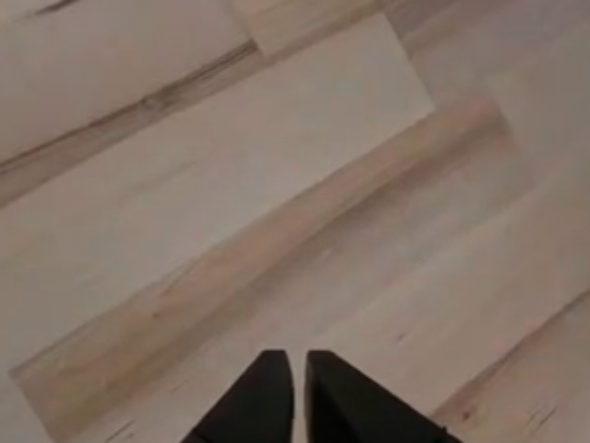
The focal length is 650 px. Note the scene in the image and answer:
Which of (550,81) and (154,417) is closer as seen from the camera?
(154,417)

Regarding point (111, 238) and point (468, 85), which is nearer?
point (111, 238)

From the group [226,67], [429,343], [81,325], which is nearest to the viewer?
[81,325]

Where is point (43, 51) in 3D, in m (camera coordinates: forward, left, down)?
(0.203, 0.079, -0.053)

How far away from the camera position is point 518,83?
0.881 feet

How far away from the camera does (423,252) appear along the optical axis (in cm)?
24.7

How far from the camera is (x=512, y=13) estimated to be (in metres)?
0.270

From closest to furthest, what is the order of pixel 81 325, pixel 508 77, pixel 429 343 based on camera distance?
pixel 81 325 → pixel 429 343 → pixel 508 77

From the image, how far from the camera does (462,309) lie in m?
0.252

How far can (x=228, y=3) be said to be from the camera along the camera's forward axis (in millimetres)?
227

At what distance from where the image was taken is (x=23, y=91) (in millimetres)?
199

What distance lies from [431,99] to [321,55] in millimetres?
47

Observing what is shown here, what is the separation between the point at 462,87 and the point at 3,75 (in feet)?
0.541

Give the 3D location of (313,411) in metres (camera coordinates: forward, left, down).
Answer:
(0.092, -0.002, 0.027)

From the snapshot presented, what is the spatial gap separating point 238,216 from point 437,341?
90 mm

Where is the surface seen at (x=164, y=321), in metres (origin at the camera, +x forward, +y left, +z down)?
(0.211, 0.043, 0.033)

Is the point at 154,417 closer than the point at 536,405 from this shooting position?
Yes

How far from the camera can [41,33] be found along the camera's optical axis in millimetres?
203

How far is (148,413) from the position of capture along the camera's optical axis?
20.7cm

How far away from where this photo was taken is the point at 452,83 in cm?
25.7

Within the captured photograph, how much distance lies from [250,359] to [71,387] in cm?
6.0

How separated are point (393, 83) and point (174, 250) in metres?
0.102

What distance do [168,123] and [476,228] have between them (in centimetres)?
12.3
